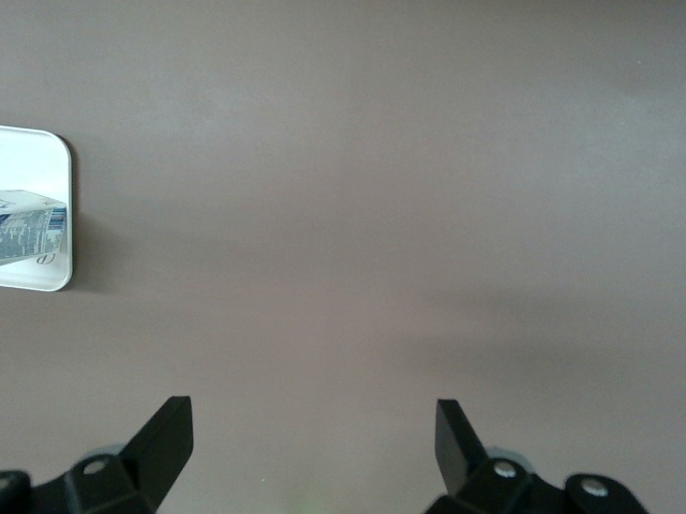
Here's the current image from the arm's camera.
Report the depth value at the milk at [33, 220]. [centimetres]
I'd say 51.9cm.

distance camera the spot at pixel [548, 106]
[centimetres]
Around 52.4cm.

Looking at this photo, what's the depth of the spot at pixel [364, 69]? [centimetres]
Estimated at 52.4cm.

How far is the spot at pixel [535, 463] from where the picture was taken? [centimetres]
Estimated at 61.5cm.

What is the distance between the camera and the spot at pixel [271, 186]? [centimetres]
The spot at pixel [271, 186] sits about 55.6cm away.

